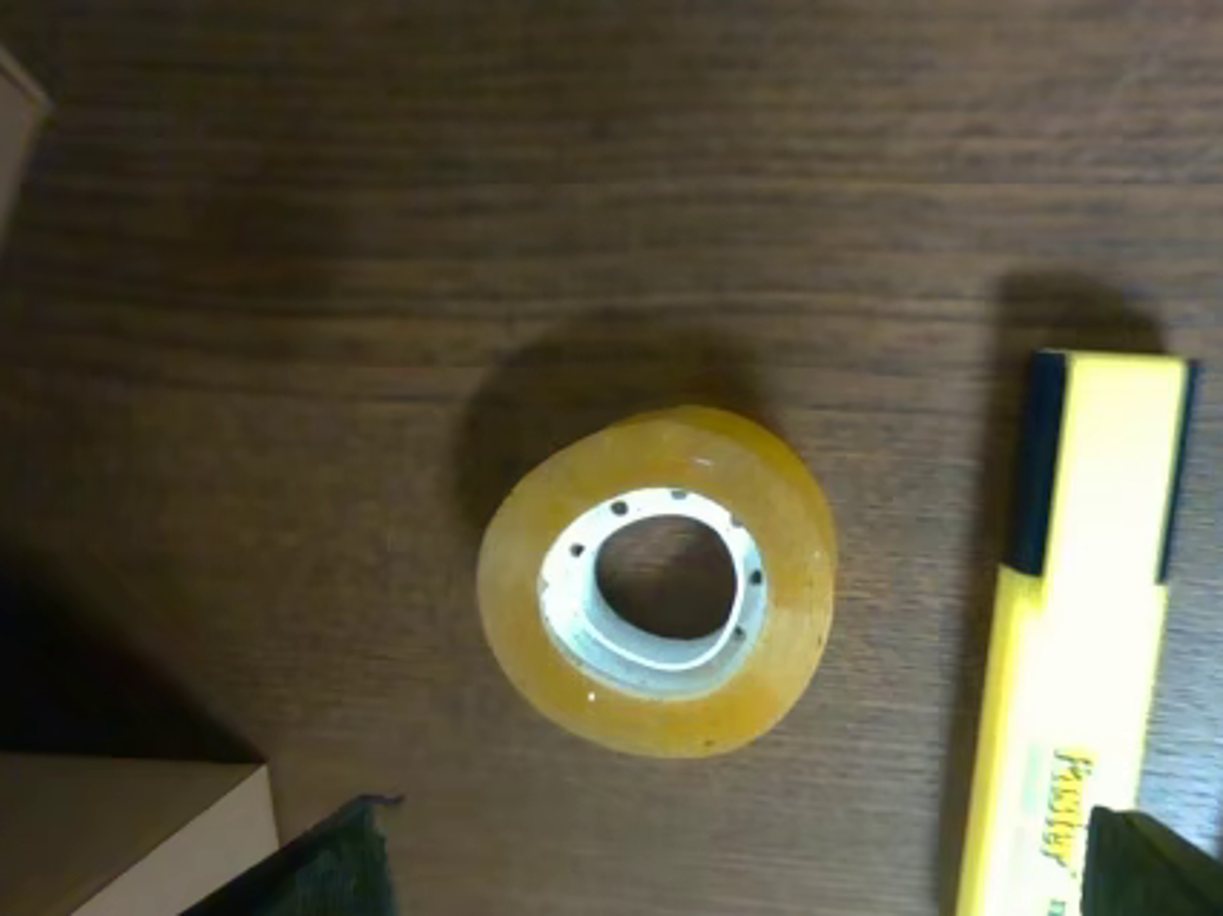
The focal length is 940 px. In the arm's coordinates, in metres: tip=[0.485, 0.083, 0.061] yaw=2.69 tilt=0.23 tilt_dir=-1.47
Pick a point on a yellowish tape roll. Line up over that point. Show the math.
Yellowish tape roll: at (670, 699)
Where the gripper would land: (787, 663)
Offset right in the picture: about -0.019 m
Offset up in the picture: about -0.007 m
Picture right, in the arm's axes = (cos(yaw), sin(yaw)) = (cos(2.69), sin(2.69)) = (-0.900, 0.436)
Picture up, in the arm's axes = (-sin(yaw), cos(yaw)) = (-0.436, -0.900)
Move = offset right * picture right + offset up * picture up = -0.019 * (-0.900, 0.436) + (-0.007) * (-0.436, -0.900) = (0.020, -0.002) m
Target = tip + move = (0.485, 0.083) + (0.020, -0.002) = (0.505, 0.081) m
Distance to move = sqrt(0.020^2 + (-0.002)^2) = 0.02010 m
Already lined up (within 0.02 m)? 0.02010 >= 0.02, so no
